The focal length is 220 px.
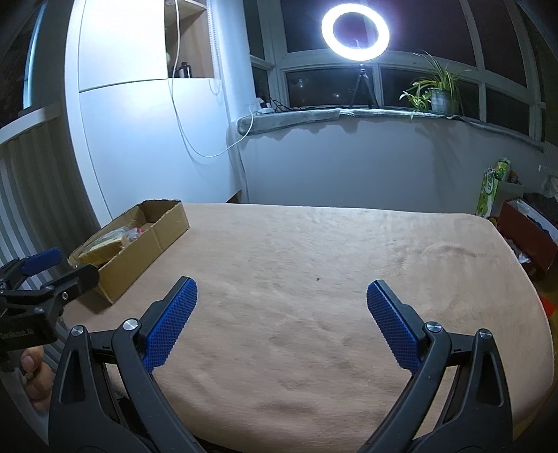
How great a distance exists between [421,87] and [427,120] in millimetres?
127

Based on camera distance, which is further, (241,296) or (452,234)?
(452,234)

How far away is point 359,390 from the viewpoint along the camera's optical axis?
134 millimetres

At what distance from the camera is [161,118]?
50.3 centimetres

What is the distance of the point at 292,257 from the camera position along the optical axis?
0.316 metres

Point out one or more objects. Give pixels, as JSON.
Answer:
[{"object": "green carton", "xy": [492, 188]}, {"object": "red box", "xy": [530, 240]}]

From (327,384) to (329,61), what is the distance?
1619 mm

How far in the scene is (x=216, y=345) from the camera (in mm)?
195

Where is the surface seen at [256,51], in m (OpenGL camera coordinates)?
(-0.161, 1.133, -1.100)

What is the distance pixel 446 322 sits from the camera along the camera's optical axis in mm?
166

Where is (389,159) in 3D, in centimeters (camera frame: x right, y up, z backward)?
(40.5, 22.7, -70.4)

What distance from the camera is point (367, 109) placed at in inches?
25.95

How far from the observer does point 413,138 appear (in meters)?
0.636

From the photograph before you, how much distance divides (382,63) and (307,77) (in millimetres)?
550

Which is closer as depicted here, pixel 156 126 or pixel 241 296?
pixel 241 296

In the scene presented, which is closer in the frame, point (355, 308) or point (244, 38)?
point (355, 308)

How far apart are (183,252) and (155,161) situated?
1.054 feet

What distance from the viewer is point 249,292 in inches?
10.31
